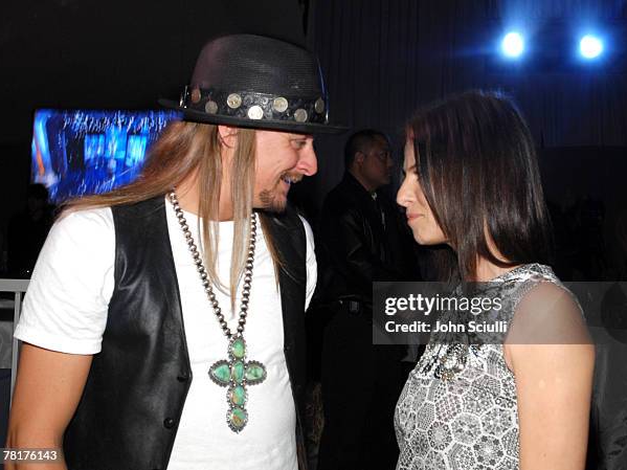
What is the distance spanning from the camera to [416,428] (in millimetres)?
1555

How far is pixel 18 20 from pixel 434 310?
671 cm

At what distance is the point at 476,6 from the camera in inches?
328

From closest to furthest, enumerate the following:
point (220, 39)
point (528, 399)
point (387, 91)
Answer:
point (528, 399), point (220, 39), point (387, 91)

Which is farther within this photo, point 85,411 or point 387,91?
point 387,91

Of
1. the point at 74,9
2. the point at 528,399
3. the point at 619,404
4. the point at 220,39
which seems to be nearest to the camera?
the point at 528,399

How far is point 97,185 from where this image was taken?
25.1ft

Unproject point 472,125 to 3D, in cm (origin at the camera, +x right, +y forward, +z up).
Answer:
(36, 155, 25)

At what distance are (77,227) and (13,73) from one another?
6.85 m

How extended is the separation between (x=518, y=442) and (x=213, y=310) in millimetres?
729

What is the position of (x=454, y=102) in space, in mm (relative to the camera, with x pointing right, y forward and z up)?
(337, 1620, 317)

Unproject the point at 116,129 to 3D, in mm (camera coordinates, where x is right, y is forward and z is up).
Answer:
(-2268, 7849, 1218)

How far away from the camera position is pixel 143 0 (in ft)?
23.4

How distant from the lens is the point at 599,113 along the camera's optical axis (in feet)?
28.2

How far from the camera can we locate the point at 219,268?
164 cm

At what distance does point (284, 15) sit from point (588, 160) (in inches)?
171

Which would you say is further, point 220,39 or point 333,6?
point 333,6

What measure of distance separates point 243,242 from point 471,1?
7533 millimetres

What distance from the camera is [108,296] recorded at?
1458 mm

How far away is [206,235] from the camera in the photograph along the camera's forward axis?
5.30 ft

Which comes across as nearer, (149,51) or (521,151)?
(521,151)

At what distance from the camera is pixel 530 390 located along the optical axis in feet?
4.36

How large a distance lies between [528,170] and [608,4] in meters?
7.75
